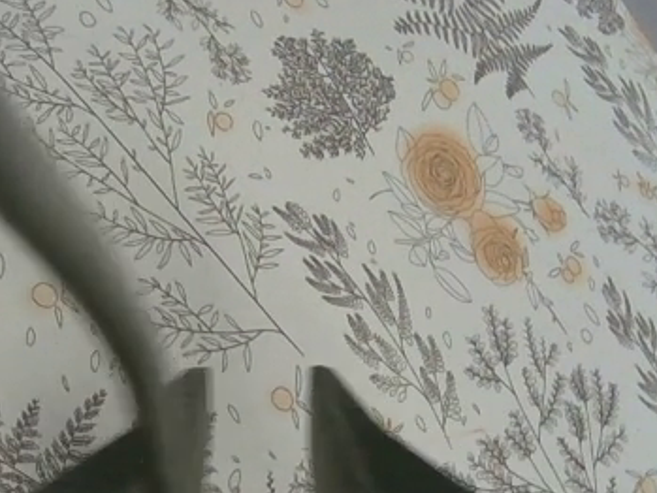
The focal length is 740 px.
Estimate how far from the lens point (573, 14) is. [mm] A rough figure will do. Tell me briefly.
Depth: 404 mm.

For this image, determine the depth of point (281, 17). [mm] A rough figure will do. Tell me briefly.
314 mm or so.

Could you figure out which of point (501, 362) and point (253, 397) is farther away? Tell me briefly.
Point (501, 362), it's more distant.

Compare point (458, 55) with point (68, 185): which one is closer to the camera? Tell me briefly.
That's point (68, 185).

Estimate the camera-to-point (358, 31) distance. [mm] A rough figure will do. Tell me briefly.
331 mm, roughly.

